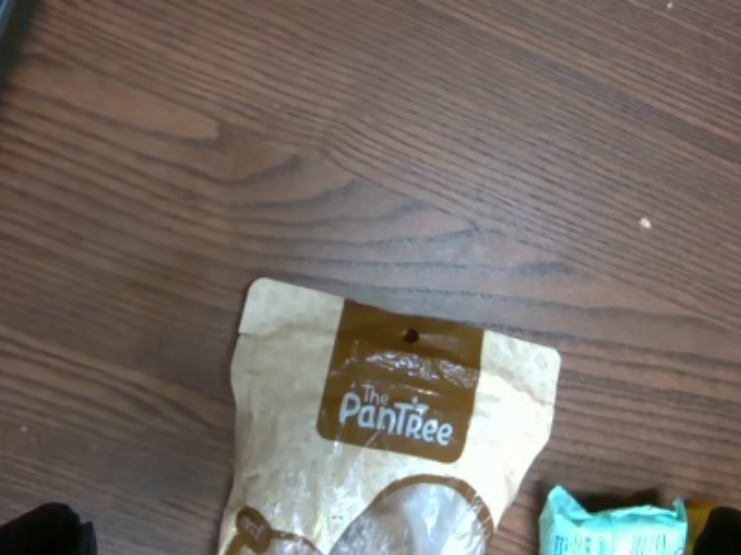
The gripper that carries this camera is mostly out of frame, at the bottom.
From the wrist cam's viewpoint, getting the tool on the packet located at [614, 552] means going down.
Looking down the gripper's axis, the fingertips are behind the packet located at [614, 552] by 142 mm.
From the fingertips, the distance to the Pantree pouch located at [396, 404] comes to 175 mm.
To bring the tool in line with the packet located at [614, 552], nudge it right.
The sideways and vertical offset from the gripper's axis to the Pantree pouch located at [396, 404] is 10 mm right and 77 mm down.
